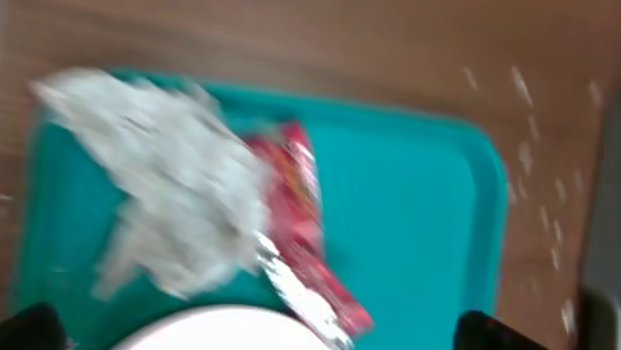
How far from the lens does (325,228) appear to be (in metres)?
0.299

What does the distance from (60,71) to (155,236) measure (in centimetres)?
10.7

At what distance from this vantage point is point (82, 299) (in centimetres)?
24.2

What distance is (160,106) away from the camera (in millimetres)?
232

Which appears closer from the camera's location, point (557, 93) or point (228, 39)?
point (228, 39)

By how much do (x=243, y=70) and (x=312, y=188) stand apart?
8.5 cm

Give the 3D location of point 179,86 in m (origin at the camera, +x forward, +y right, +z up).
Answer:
(0.253, -0.076, 0.051)

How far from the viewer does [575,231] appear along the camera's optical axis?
386 mm

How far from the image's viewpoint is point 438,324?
33.7cm

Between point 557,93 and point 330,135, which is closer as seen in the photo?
point 330,135

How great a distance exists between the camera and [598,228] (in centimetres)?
38.3

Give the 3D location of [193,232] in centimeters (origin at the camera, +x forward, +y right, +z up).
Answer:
(25.1, -6.7, -3.3)

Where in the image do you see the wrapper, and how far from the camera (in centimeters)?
(298, 229), 28.0 centimeters

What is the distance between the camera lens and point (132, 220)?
0.246 meters

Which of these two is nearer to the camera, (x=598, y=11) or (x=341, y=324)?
(x=341, y=324)

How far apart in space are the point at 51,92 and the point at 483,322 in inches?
9.06

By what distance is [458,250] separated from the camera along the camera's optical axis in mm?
340

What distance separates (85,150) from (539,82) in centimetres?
33.1
